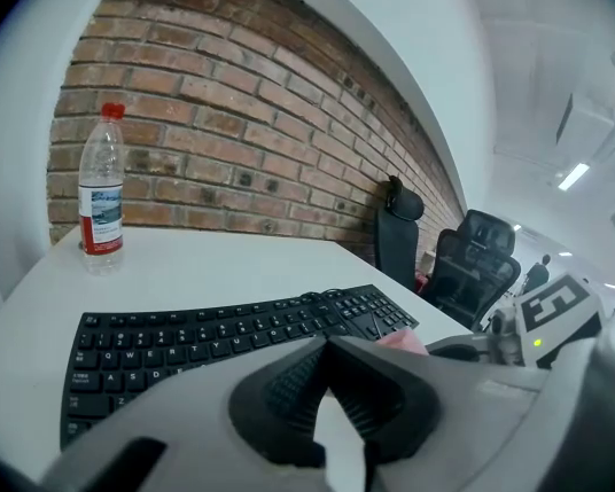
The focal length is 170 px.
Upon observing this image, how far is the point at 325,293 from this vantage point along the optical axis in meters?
0.269

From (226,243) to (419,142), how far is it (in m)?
1.055

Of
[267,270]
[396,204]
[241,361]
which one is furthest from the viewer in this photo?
[396,204]

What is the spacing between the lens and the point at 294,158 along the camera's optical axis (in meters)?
0.478

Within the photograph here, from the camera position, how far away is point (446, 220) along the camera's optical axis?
158.5 centimetres

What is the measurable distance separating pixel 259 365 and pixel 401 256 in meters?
0.782

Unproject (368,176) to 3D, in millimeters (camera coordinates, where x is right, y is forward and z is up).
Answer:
(253, 672, 297)

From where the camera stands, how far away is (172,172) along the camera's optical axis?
0.329 m

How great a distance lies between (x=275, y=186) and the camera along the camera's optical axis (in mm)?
486

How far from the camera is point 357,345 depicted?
8.7 cm

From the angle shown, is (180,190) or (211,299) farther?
(180,190)

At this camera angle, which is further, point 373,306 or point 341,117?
point 341,117

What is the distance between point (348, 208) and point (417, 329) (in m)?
0.523

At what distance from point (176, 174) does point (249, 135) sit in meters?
0.198

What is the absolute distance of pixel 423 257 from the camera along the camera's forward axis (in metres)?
1.613

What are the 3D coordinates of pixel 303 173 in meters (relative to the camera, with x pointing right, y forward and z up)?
(-0.014, 0.516, 0.224)

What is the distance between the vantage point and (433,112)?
514 mm

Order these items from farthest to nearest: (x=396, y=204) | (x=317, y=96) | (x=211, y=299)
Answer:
1. (x=396, y=204)
2. (x=317, y=96)
3. (x=211, y=299)

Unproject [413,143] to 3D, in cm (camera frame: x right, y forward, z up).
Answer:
(55.1, 75.1, 55.4)

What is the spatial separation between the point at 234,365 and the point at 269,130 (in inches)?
19.61

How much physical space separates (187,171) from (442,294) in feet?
4.187

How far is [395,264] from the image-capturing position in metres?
0.678
